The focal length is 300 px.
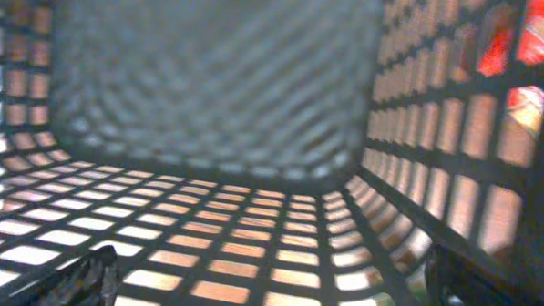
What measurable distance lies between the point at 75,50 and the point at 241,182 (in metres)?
0.246

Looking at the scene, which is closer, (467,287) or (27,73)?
(467,287)

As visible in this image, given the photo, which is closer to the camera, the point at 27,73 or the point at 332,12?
the point at 332,12

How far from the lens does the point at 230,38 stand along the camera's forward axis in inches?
12.48

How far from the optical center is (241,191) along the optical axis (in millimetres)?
302

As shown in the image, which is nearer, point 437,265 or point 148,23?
point 437,265

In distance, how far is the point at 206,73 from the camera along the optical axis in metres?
0.325

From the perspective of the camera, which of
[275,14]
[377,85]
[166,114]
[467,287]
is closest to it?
[467,287]

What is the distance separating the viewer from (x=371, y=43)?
0.295 metres

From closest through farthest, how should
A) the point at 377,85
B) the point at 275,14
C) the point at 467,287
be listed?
the point at 467,287 → the point at 377,85 → the point at 275,14

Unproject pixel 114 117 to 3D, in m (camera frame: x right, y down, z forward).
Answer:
(-0.184, -0.042, 0.345)

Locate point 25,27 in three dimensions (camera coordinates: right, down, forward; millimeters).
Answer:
(-258, -131, 309)

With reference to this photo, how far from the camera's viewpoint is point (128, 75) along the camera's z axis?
33.8 centimetres

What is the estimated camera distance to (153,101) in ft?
1.104

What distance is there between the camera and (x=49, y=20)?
0.322 metres

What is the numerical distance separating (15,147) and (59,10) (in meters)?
0.157

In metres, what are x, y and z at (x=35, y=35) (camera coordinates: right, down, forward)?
(-0.257, -0.129, 0.322)

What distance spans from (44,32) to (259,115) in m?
0.255

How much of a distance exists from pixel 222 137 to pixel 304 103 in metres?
0.098

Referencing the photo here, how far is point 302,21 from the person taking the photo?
30.5 cm

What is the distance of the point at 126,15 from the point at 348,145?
28.3cm

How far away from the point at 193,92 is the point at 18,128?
0.598 ft

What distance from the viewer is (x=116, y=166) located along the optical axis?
349 mm
